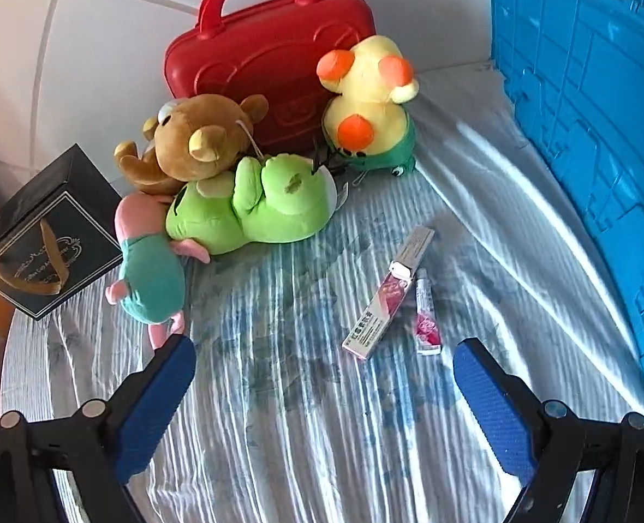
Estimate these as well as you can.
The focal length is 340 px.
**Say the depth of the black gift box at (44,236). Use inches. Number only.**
13.7

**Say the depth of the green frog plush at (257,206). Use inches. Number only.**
14.3

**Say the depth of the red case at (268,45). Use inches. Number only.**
13.7

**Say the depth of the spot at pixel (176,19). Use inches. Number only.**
16.0

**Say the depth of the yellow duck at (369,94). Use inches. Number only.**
14.4

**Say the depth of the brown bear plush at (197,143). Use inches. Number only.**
11.4

